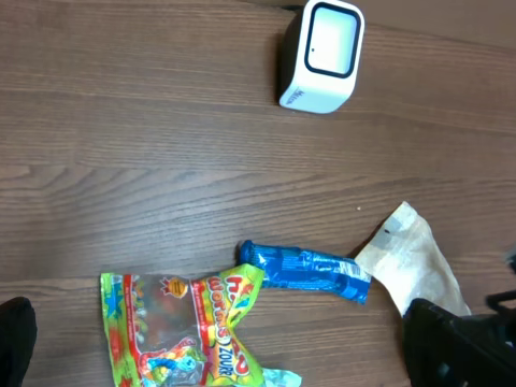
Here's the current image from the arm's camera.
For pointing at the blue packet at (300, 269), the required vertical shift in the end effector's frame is down.
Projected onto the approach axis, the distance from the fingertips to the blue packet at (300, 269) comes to 26.7 cm.
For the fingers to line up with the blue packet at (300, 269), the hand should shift 10.4 cm to the right.
